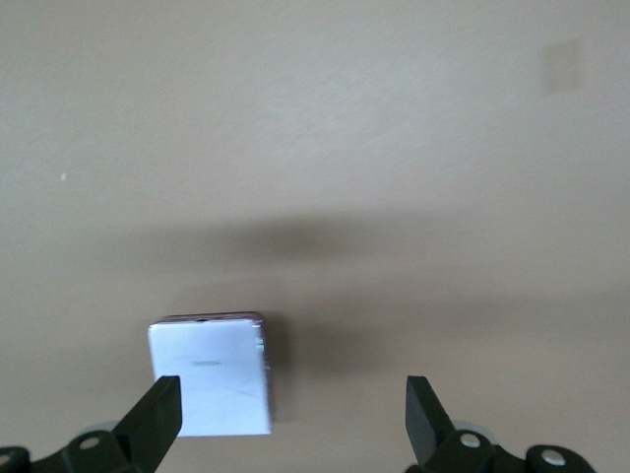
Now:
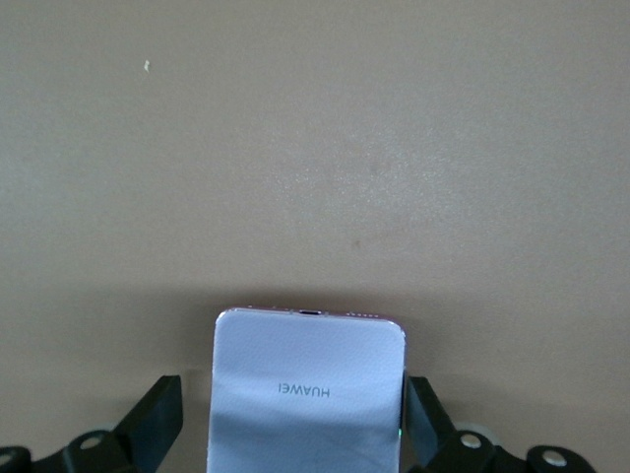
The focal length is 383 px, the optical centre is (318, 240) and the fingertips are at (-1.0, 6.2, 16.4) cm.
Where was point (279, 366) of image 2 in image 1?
[189, 352]
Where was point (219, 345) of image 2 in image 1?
[153, 345]
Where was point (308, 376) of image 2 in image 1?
[206, 355]
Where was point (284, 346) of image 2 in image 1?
[190, 341]
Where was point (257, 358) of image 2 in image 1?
[176, 349]
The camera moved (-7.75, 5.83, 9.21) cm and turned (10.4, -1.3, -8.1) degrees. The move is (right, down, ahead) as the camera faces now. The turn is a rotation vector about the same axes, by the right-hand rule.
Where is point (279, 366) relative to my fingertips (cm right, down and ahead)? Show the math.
Same point in image 1: (189, 352)
Lens distortion: small
Without the rotation = (189, 352) rotated by (-10.4, 1.3, 8.1) degrees = (170, 410)
Disparity in x = 170 − 279 = -109 px
Pixels from centre = 170 − 318 = -148 px
Depth = (focal length × move right − pixels from centre × move ahead) / disparity = (383 × (-7.75) − (-148) × 9.21) / (-109) = (-2968.25 − (-1363.08)) / (-109) = -1605.17 / (-109) = 14.7 cm
Right of the camera = (x − centre x) × depth / focal length = (279 − 318) × 14.7 / 383 = -1.5 cm
Down from the camera = (y − centre y) × depth / focal length = (366 − 240) × 14.7 / 383 = 4.8 cm
Offset = (right, down, depth) − fingertips = (-1.5, 4.8, 14.7) − (-1.0, 6.2, 16.4) = (-0.5, -1.4, -1.7) cm
Is that point where the fingertips would close? maybe
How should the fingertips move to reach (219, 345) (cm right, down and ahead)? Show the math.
Same point in image 1: (153, 345)
Lens distortion: small
Without the rotation = (153, 345) rotated by (-10.4, 1.3, 8.1) degrees = (134, 397)
Disparity in x = 134 − 219 = -85 px
Pixels from centre = 134 − 318 = -184 px
Depth = (focal length × move right − pixels from centre × move ahead) / disparity = (383 × (-7.75) − (-184) × 9.21) / (-85) = (-2968.25 − (-1694.64)) / (-85) = -1273.61 / (-85) = 15.0 cm
Right of the camera = (x − centre x) × depth / focal length = (219 − 318) × 15.0 / 383 = -3.9 cm
Down from the camera = (y − centre y) × depth / focal length = (345 − 240) × 15.0 / 383 = 4.1 cm
Offset = (right, down, depth) − fingertips = (-3.9, 4.1, 15.0) − (-1.0, 6.2, 16.4) = (-2.9, -2.1, -1.4) cm
Is that point where the fingertips would close? no
